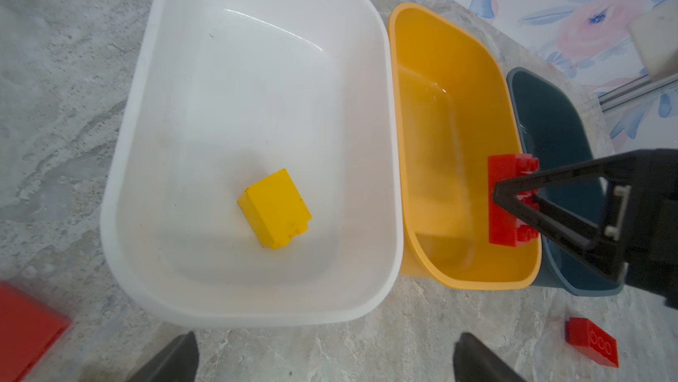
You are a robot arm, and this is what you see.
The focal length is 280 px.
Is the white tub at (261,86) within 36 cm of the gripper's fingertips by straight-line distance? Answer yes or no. Yes.
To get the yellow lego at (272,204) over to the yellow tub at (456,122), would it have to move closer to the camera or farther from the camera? Farther.
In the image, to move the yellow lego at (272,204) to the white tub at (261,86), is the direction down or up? Up.
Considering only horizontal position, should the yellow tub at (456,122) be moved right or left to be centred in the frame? Left.
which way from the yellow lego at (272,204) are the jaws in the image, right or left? Right.
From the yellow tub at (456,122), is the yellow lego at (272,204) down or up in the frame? Down.
